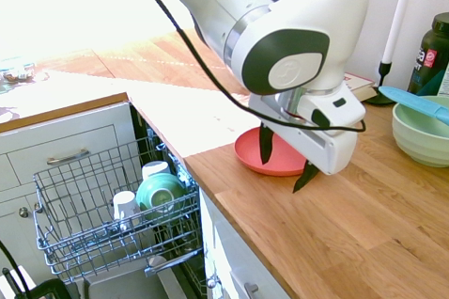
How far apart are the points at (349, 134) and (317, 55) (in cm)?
14.3
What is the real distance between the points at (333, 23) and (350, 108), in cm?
12.4
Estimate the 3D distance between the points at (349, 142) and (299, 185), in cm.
14.0
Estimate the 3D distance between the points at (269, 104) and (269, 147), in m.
0.093
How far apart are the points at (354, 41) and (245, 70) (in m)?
0.148
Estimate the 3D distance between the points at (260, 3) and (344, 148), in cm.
22.6
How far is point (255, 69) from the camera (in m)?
0.419
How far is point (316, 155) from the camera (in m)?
0.561
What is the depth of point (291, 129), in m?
0.582
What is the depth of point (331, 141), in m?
0.513
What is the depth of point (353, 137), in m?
0.518
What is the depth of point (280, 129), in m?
0.604
